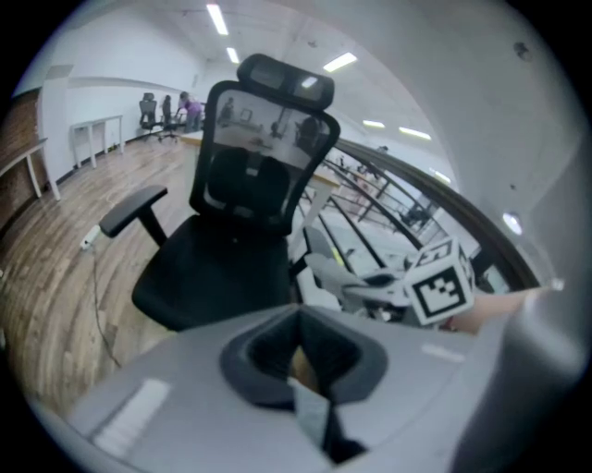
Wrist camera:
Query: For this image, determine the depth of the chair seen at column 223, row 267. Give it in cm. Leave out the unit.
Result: 43.4
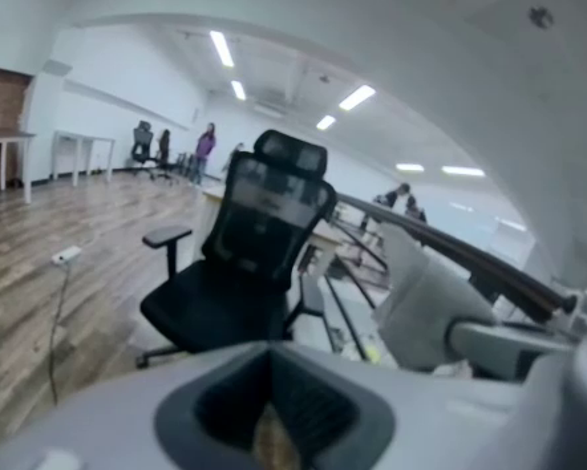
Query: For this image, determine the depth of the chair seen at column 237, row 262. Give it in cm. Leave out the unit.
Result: 90.6
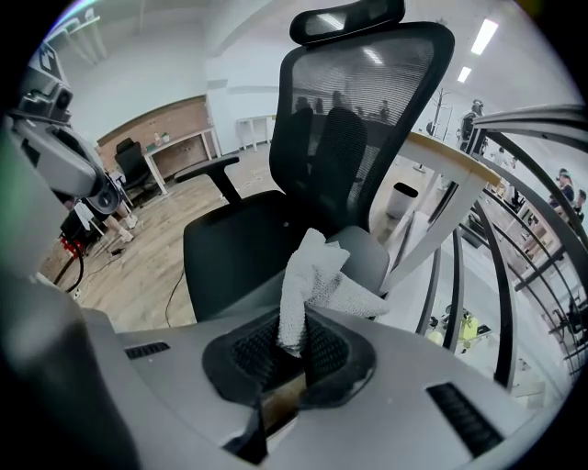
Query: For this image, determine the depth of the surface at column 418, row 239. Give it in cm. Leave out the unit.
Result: 85.5
